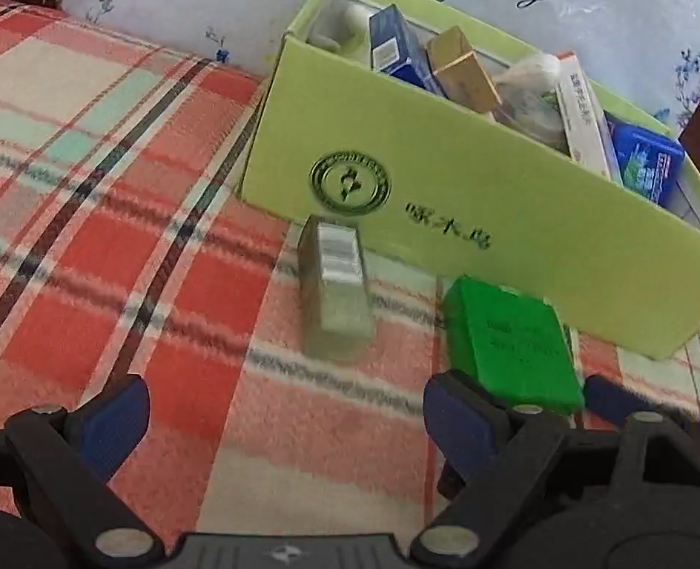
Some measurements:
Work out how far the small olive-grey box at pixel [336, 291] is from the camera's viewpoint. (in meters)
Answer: The camera is 0.213 m from the small olive-grey box at pixel [336, 291].
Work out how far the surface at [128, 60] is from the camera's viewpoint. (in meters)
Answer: The camera is 0.305 m from the surface at [128, 60].
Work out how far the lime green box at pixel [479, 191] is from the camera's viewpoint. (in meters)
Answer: The camera is 0.235 m from the lime green box at pixel [479, 191].
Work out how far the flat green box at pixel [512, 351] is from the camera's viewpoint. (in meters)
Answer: The camera is 0.234 m from the flat green box at pixel [512, 351].
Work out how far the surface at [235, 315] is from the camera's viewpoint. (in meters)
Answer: The camera is 0.214 m from the surface at [235, 315].
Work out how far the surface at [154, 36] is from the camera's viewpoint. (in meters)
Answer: The camera is 0.349 m from the surface at [154, 36].
